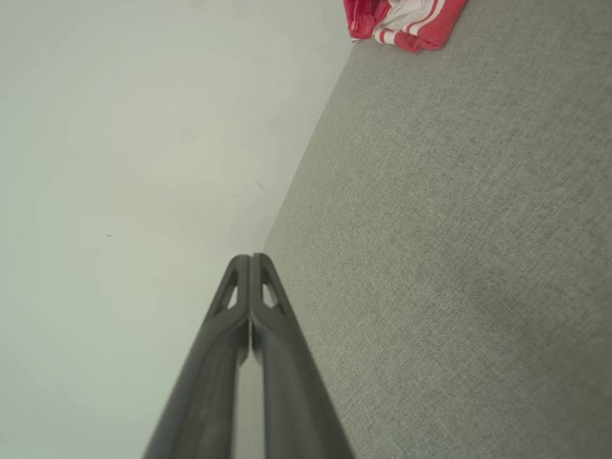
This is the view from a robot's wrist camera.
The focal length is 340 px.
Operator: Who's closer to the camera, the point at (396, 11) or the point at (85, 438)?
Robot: The point at (396, 11)
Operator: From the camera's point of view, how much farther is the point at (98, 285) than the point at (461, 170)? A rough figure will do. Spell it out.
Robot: Forty-four centimetres
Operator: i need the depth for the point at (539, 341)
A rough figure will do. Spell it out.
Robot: Fourteen centimetres
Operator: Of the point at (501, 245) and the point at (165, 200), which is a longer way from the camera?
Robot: The point at (165, 200)
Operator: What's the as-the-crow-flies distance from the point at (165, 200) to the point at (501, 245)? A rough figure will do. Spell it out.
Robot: Fifty-six centimetres
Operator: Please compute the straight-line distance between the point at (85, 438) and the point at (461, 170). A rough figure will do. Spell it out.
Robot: One hundred twelve centimetres
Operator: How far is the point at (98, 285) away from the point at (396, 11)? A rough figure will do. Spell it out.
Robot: Sixty-seven centimetres
